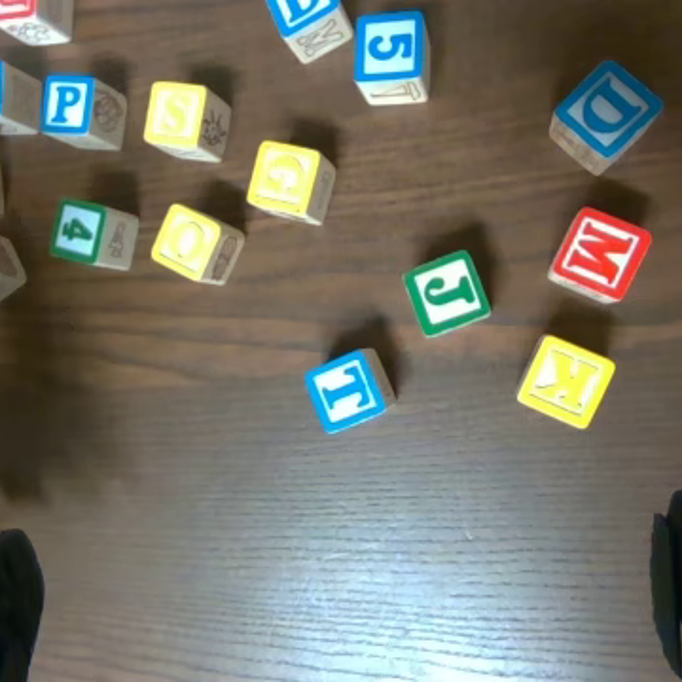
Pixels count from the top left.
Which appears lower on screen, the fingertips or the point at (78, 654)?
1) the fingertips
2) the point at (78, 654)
2
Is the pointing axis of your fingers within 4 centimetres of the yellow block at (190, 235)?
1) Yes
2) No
2
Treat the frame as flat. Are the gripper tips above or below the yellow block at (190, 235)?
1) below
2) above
1
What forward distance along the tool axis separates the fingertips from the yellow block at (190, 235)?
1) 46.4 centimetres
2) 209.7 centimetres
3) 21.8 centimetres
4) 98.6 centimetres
3
